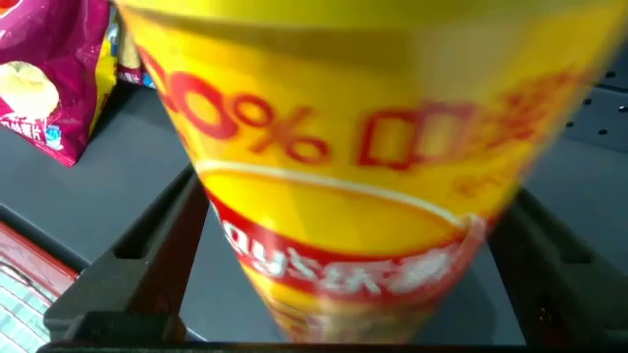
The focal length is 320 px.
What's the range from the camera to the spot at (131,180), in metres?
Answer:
0.273 m
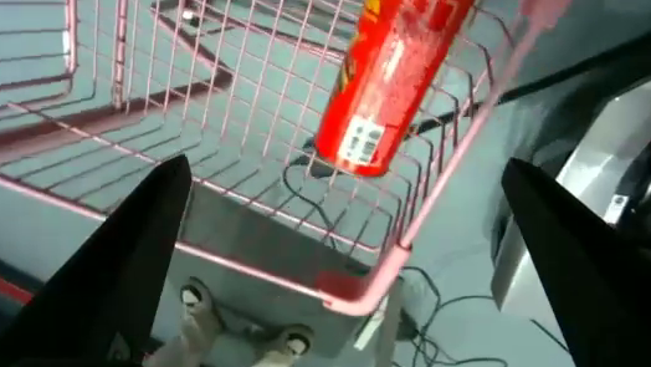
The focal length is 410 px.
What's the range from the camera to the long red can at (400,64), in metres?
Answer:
0.283 m
